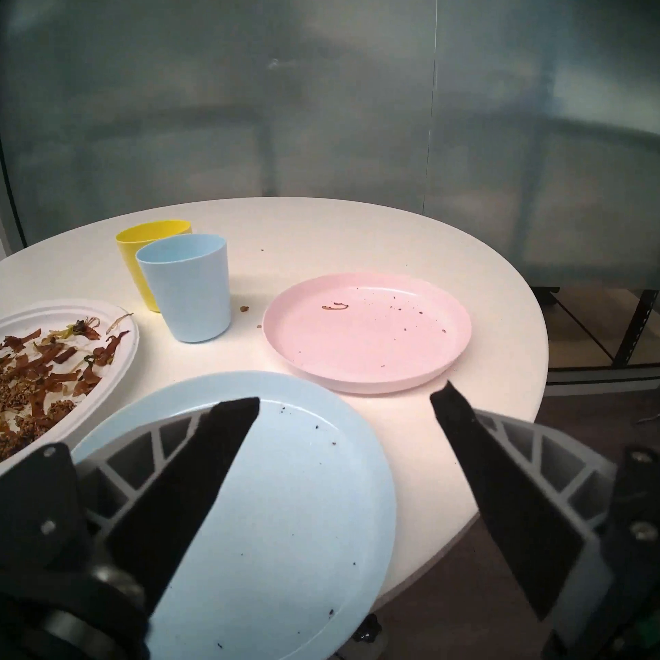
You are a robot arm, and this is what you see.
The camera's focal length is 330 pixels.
For the light-blue cup to reach the light-blue plate seen at 282,573, which vertical direction in the image does it need to move?
Answer: Down
Is the light-blue cup narrow enough for the fingers, given they open to 90 mm?
Answer: Yes
Okay, so there's the light-blue plate seen at 282,573. Is the light-blue cup closer to the camera than that, or farther?
Answer: Farther
